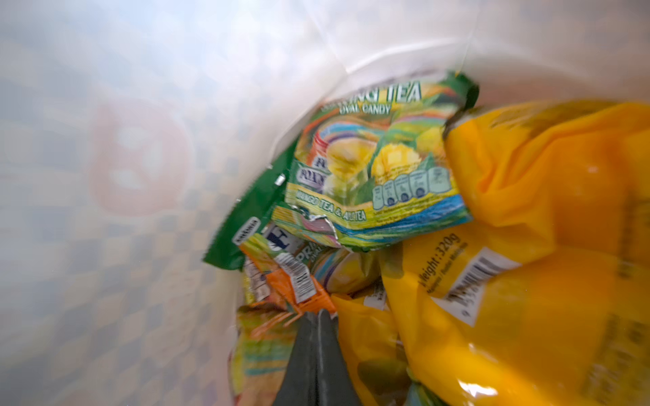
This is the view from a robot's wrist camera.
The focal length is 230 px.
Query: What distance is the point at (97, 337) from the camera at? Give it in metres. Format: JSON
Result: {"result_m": 0.099}
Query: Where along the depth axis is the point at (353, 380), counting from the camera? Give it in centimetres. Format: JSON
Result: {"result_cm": 14.2}
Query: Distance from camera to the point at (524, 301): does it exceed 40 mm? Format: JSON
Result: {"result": true}
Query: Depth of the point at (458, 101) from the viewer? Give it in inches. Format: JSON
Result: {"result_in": 5.2}
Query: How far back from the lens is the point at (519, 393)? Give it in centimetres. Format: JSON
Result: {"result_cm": 8.5}
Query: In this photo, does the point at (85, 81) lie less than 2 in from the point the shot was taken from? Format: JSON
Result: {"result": false}
